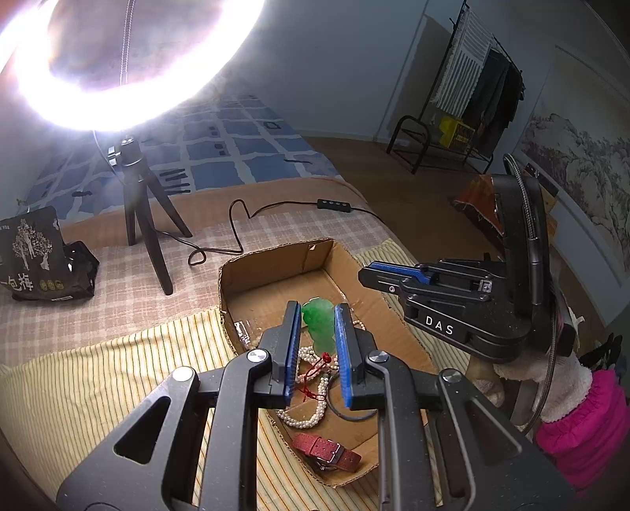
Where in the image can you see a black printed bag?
[36,256]

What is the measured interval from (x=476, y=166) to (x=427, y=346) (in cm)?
317.9

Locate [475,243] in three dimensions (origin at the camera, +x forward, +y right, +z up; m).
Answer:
(1.228, 0.953, 0.027)

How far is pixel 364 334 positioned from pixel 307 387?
0.623 ft

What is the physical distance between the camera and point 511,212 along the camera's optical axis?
0.302ft

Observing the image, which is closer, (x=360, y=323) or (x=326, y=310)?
(x=326, y=310)

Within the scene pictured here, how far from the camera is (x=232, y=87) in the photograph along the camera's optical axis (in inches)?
45.27

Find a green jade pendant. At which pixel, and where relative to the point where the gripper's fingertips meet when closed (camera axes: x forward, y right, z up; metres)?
(321, 326), offset (-0.010, 0.003, -0.006)

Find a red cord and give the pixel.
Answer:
(325, 358)

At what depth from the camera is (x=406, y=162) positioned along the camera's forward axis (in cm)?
177.7

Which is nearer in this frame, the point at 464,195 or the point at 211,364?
the point at 211,364

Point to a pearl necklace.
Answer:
[311, 413]

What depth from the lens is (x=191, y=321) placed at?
25.9 cm

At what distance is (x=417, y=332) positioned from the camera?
32.4 centimetres

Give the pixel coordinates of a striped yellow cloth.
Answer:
[99,374]

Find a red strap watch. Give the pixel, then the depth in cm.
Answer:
(327, 452), 14.6 cm

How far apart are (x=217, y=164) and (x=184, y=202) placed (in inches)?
7.71

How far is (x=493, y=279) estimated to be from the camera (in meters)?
0.149

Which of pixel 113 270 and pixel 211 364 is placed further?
pixel 113 270

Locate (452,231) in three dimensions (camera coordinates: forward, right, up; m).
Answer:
(1.235, 0.780, 0.093)

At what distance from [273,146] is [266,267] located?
1.701 feet

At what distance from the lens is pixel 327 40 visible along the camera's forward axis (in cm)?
113.2

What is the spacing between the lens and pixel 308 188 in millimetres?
528
